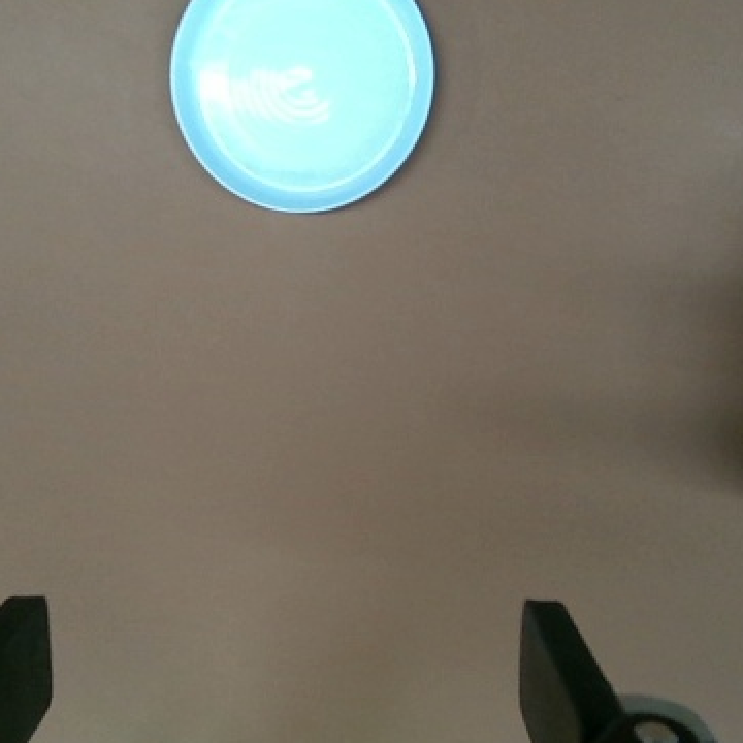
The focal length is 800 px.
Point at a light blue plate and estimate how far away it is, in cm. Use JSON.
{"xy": [302, 54], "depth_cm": 56.1}
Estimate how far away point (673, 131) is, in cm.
55.3
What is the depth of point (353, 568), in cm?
65.1
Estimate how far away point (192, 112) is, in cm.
57.4
